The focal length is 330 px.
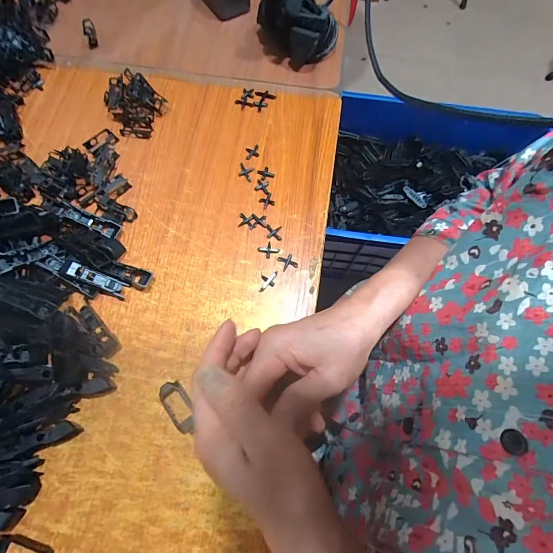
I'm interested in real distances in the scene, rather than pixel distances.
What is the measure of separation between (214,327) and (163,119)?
0.29 m

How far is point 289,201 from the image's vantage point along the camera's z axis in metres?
0.40

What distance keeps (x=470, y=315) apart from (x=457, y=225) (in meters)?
0.12

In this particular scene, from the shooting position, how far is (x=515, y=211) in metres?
0.22

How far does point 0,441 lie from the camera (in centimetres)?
28.7

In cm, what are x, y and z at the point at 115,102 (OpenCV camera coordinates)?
(-21.6, -23.3, 44.1)

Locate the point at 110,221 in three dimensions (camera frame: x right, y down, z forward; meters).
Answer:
(-0.198, -0.066, 0.393)

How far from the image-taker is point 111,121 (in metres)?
0.44

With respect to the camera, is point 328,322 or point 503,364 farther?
point 328,322

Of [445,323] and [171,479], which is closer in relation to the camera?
[445,323]

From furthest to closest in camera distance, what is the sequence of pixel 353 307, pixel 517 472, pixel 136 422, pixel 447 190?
pixel 447 190, pixel 136 422, pixel 353 307, pixel 517 472

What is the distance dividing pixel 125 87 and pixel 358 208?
59.5 cm

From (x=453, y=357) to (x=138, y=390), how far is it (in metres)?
0.28

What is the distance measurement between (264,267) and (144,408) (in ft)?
0.62

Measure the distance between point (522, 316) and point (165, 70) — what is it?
52.5 cm

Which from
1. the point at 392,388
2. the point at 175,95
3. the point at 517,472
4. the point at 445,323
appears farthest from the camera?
the point at 175,95

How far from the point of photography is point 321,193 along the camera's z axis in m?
0.40

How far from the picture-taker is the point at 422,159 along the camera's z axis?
91.3 centimetres

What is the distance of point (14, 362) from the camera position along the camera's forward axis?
1.005 feet

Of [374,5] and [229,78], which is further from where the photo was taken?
[374,5]

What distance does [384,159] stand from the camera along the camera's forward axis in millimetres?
916

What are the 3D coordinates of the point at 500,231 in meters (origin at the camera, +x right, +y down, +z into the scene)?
(0.159, -0.032, 0.234)

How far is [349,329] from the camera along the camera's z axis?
0.798 feet
